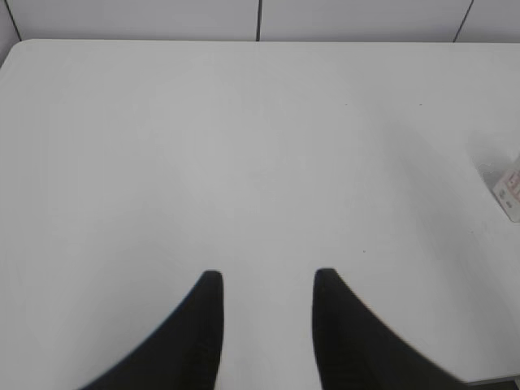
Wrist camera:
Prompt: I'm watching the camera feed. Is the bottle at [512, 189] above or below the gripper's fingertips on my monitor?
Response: above

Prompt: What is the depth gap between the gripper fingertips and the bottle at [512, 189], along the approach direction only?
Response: 31.4 centimeters

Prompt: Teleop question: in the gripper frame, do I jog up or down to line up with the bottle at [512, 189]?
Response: down

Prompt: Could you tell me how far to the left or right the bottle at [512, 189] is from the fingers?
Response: 27.3 centimeters to the right

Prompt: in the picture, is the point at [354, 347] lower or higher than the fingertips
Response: lower

